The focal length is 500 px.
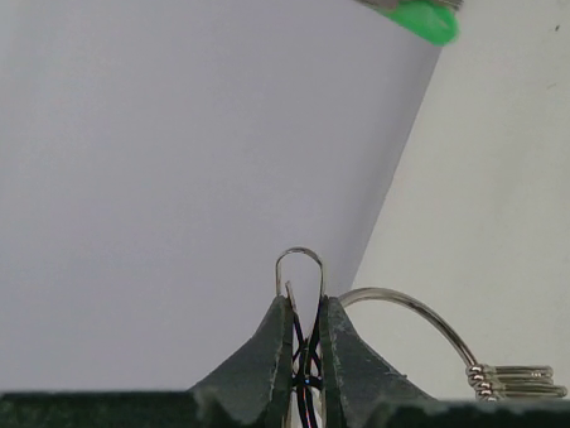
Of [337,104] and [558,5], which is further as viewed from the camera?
[337,104]

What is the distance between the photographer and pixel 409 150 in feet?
2.456

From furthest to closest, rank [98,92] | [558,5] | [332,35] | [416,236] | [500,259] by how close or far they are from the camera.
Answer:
1. [332,35]
2. [98,92]
3. [416,236]
4. [558,5]
5. [500,259]

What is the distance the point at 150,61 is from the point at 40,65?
0.460ft

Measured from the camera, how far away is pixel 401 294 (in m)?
0.613

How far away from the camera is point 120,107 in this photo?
0.705m

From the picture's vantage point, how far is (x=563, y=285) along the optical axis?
15.20 inches

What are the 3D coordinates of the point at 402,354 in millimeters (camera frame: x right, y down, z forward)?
(139, 165, 568)

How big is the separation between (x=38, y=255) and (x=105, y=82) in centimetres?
25.5

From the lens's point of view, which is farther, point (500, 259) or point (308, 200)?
point (308, 200)

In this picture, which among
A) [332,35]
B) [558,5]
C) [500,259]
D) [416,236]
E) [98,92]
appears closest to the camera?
[500,259]

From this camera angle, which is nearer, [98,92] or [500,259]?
[500,259]

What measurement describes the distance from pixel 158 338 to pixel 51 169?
0.282 meters

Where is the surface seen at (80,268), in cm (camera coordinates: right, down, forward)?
(-28.9, 7.7, 71.0)

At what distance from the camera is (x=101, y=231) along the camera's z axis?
2.337 feet

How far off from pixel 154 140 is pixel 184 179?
68 mm

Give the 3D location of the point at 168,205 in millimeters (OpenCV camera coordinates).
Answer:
(-168, -12, 729)

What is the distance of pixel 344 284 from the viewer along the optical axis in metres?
0.792

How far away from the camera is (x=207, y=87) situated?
72.8 cm

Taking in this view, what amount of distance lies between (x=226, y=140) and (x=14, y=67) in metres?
0.288

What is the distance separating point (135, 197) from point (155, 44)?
0.214 meters

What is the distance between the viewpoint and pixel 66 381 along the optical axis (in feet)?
2.355

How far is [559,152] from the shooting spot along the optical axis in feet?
1.467
